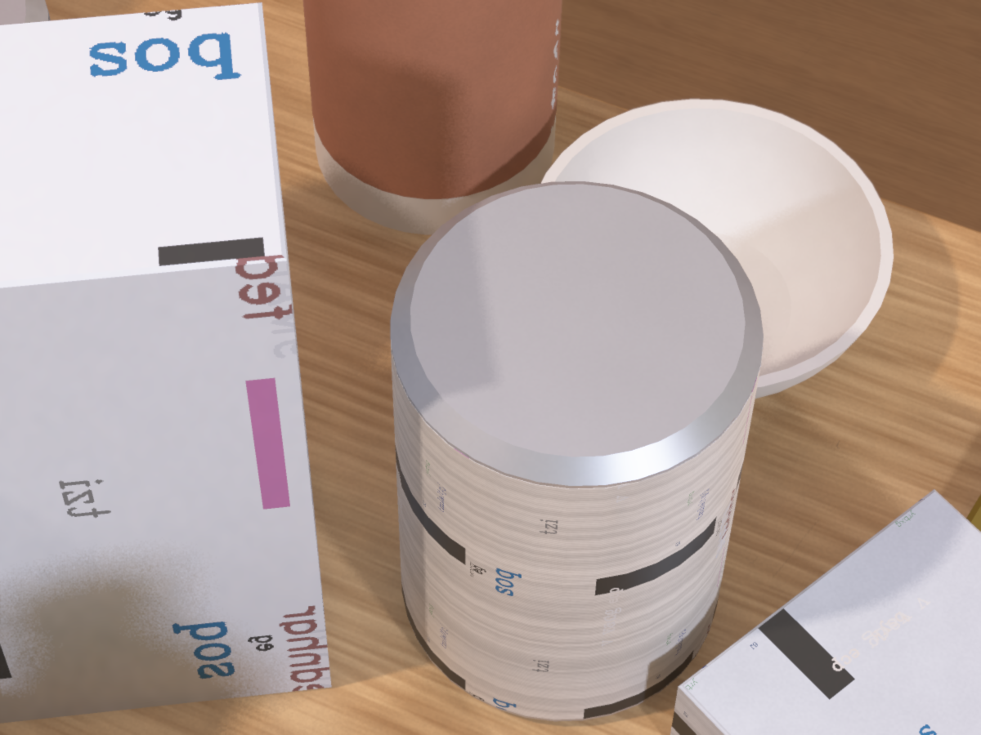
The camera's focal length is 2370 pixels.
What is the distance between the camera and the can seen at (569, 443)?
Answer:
0.450 m
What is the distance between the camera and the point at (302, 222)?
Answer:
0.618 m
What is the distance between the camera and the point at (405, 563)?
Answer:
0.527 m
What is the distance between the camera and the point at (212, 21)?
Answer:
0.436 m
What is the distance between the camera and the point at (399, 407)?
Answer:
0.473 m
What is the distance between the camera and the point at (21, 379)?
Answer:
0.426 m
